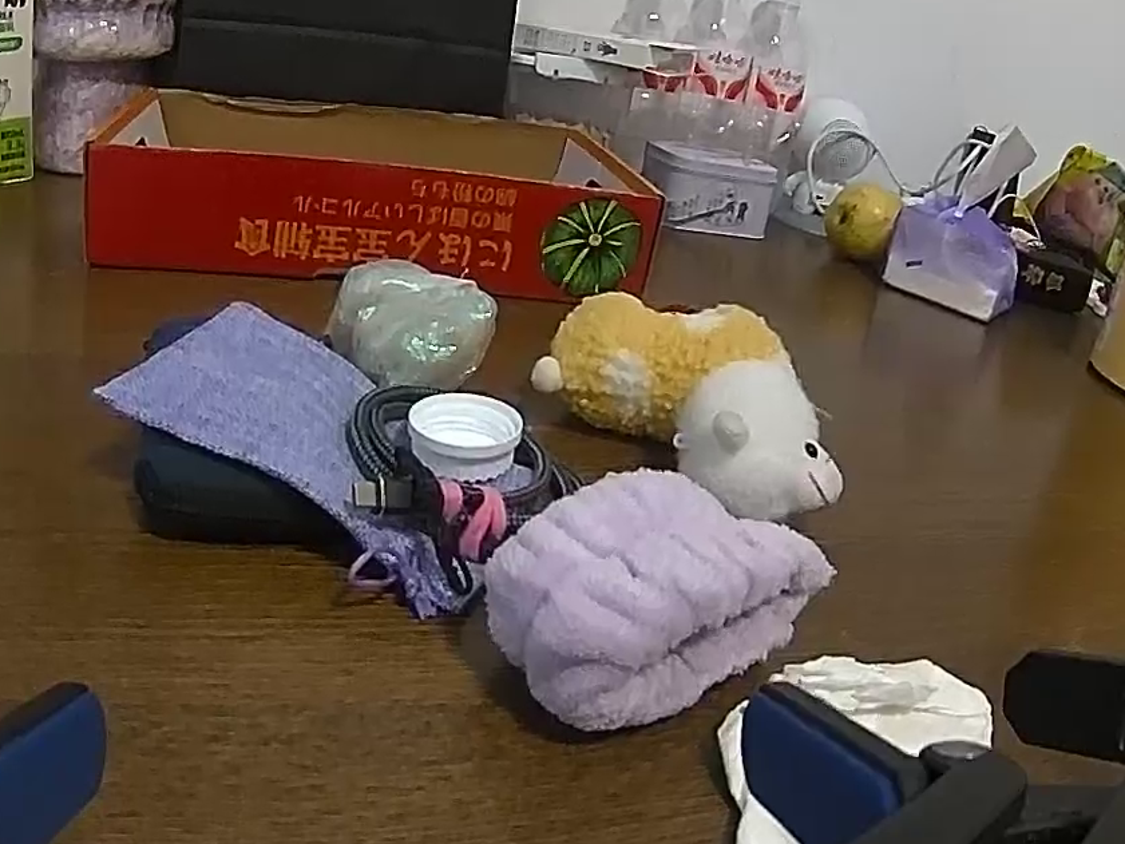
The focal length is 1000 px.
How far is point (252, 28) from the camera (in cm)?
70.4
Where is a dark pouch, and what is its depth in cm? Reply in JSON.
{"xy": [217, 491], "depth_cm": 30.5}
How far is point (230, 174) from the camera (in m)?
0.520
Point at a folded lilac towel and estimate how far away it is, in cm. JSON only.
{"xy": [645, 598], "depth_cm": 24.2}
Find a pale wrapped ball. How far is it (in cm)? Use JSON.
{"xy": [414, 320], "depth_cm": 39.4}
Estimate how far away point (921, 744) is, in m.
0.252
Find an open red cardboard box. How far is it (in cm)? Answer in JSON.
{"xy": [373, 206], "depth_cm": 53.8}
